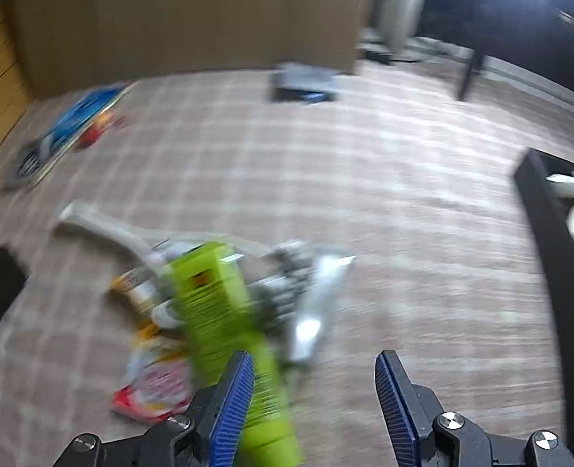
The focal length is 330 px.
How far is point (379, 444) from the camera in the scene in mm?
169

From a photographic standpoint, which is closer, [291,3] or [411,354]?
[411,354]

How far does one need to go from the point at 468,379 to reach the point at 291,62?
16.09 inches

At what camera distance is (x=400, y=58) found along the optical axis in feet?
1.479

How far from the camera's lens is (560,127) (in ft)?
1.284

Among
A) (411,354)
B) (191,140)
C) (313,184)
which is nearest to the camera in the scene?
(411,354)

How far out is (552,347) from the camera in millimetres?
197

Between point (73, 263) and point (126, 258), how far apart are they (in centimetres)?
5.6

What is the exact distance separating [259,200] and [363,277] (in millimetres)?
108

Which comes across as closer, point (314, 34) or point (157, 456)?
point (157, 456)

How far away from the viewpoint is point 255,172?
29.6 cm

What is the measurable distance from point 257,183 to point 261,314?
133 mm

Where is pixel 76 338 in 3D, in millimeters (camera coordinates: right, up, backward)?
(-165, -74, -208)

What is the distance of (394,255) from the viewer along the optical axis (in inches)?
9.73

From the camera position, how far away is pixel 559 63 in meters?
0.420

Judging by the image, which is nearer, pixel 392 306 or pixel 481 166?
pixel 392 306

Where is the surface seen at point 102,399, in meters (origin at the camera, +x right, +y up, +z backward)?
(-0.133, -0.110, -0.184)

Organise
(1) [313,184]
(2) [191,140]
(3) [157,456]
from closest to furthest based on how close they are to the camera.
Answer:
(3) [157,456]
(1) [313,184]
(2) [191,140]

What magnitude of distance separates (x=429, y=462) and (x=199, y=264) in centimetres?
18.2

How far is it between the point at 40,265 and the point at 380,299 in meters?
0.300

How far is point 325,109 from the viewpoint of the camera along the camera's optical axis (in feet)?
1.162

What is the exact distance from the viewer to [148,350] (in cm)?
19.5

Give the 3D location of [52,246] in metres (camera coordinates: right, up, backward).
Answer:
(-0.223, -0.005, -0.255)
